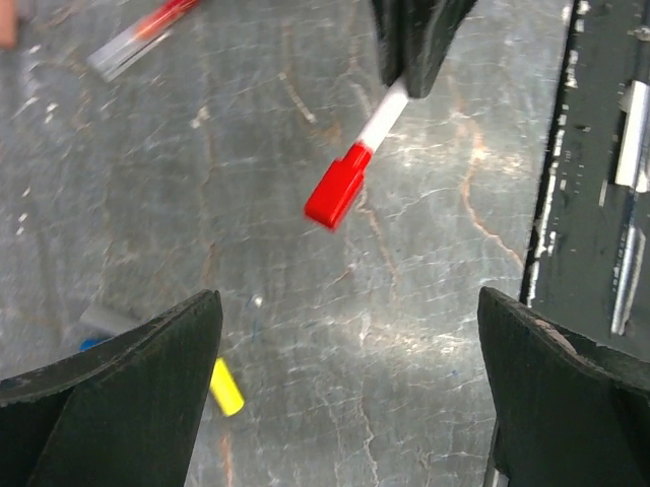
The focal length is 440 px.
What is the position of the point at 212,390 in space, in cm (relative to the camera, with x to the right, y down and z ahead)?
(-6.2, 8.2, 24.9)

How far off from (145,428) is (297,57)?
21.7 centimetres

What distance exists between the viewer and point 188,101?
0.25 meters

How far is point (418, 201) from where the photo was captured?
0.865 ft

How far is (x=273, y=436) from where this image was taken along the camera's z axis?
0.26 m

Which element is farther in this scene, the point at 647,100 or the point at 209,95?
the point at 647,100

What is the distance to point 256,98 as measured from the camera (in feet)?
0.83

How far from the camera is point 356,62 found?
0.846 ft

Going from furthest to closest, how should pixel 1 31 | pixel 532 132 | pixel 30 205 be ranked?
pixel 532 132 > pixel 30 205 > pixel 1 31

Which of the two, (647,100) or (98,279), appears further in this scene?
(647,100)

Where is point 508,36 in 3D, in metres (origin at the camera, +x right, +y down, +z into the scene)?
(0.115, -0.130, 0.266)

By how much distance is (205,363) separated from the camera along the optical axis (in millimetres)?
134

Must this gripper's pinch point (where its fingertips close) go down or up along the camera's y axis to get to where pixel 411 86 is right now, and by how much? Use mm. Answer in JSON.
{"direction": "up", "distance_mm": 79}

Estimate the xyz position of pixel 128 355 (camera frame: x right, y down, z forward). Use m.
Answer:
(-0.041, 0.023, 0.094)

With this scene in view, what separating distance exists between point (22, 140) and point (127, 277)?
0.296 ft

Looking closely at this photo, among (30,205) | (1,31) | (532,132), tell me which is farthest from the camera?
(532,132)

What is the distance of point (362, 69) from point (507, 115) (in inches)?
3.75

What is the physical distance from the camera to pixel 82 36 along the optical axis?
0.800ft

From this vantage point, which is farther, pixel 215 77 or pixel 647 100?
pixel 647 100

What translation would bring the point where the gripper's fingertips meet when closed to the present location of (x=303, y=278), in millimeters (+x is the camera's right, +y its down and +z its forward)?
(-20, 1, 109)

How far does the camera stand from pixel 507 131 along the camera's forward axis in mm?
268

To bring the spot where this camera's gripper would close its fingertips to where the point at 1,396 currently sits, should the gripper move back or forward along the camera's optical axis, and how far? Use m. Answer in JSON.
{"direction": "back", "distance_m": 0.080}

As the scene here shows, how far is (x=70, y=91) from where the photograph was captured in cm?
24.4

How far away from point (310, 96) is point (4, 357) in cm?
21.9

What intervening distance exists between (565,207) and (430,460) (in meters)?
0.18

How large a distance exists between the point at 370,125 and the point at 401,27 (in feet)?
0.12

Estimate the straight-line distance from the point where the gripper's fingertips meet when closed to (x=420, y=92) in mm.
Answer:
86
